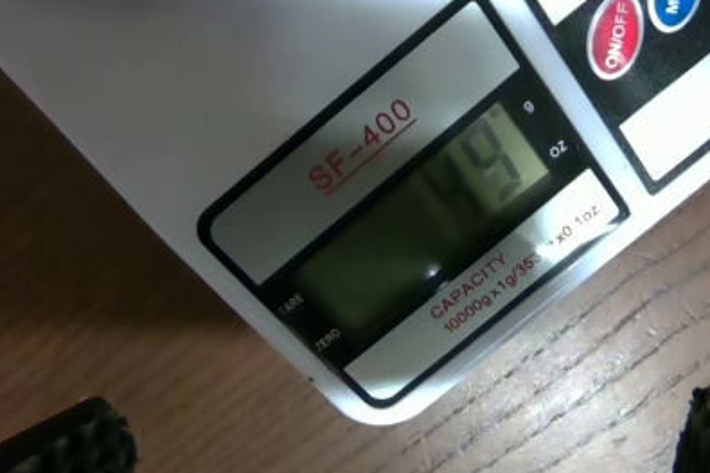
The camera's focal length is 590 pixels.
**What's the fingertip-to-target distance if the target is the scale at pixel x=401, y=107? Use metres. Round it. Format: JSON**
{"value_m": 0.06}

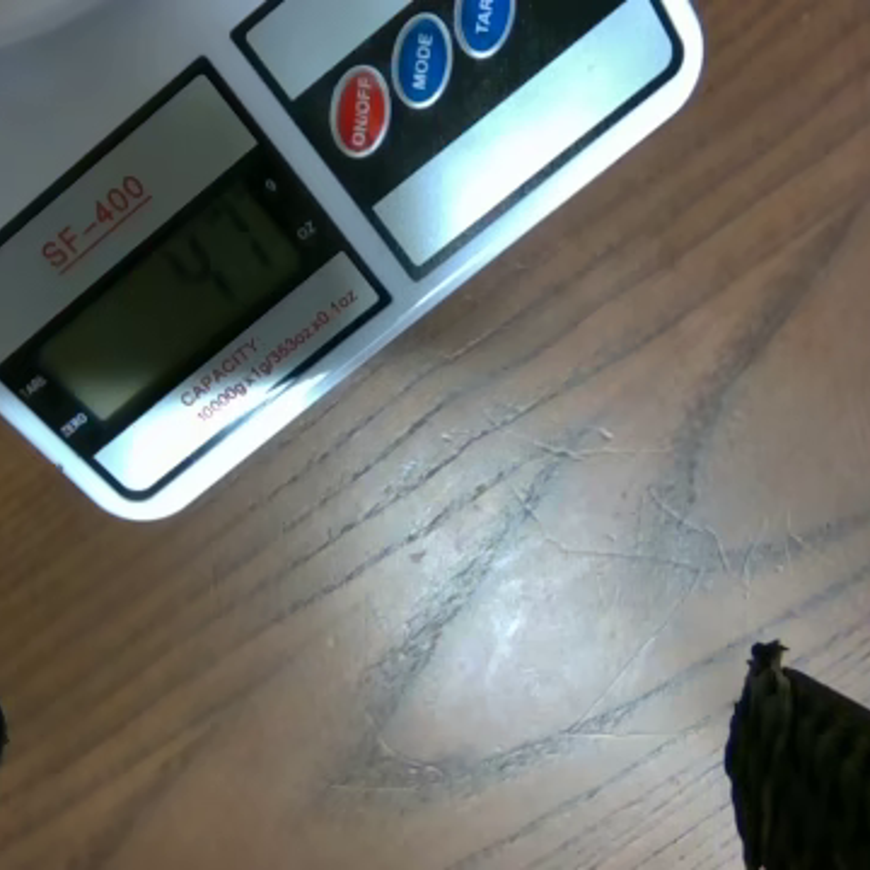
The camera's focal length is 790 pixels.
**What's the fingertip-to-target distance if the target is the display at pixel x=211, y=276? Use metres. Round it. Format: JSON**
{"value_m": 0.09}

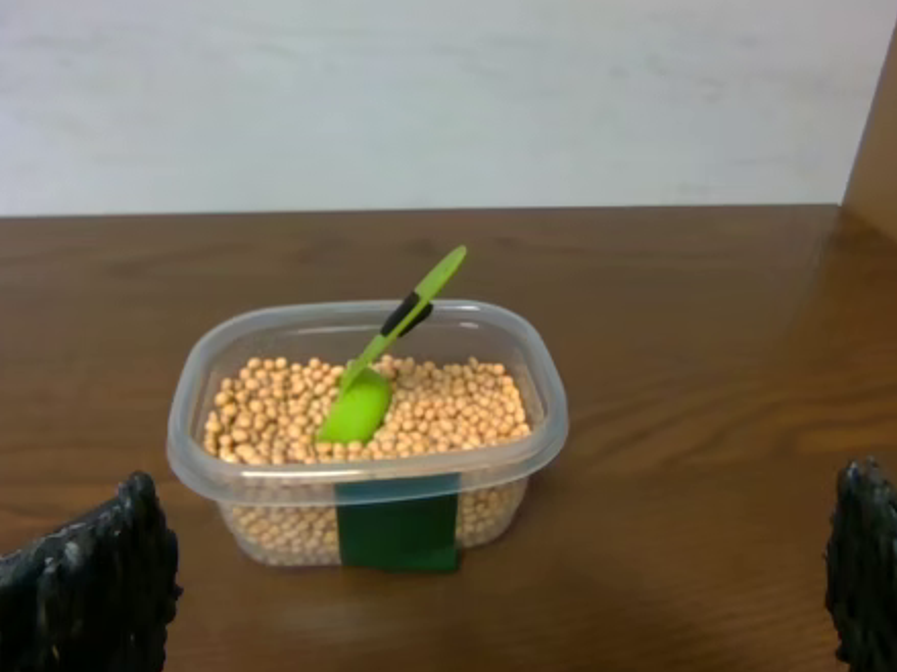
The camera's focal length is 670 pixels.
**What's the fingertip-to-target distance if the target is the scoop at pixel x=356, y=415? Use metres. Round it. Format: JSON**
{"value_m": 0.21}

